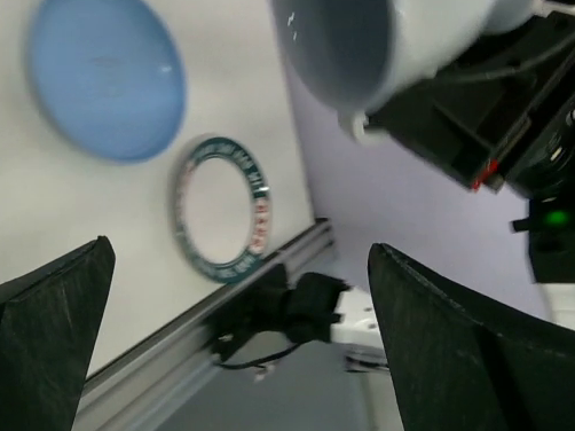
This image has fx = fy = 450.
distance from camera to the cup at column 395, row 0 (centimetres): 15.1
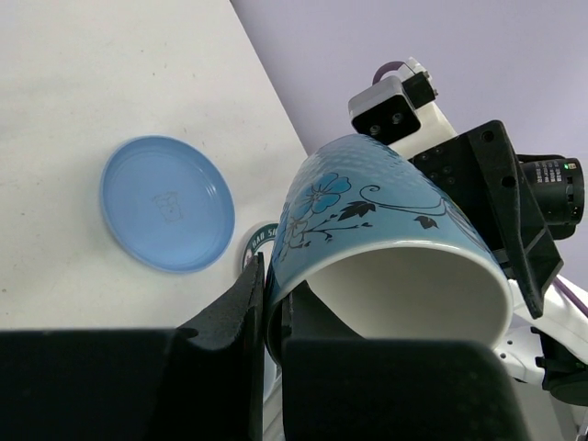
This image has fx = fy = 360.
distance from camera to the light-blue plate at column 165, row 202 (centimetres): 51.0
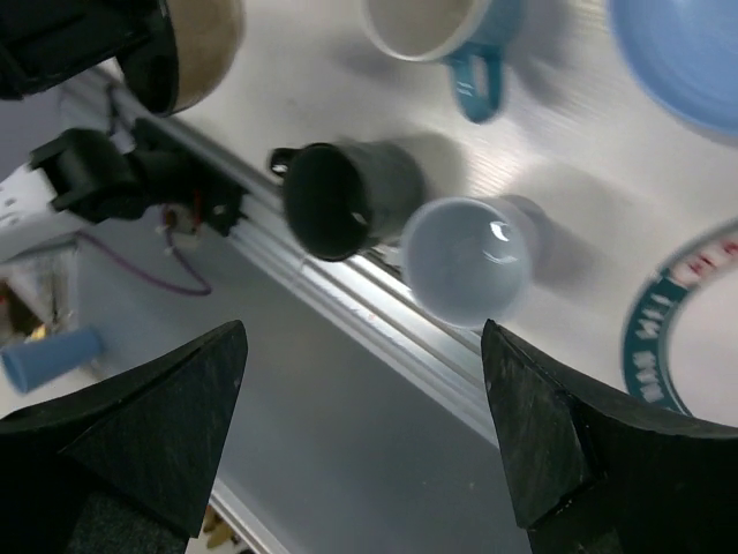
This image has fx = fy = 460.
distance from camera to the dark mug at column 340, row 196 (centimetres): 39.9
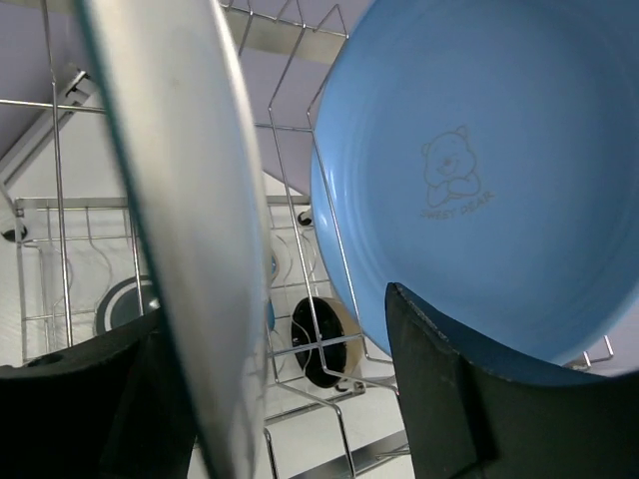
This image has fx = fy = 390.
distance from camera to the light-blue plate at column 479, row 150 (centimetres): 18.2
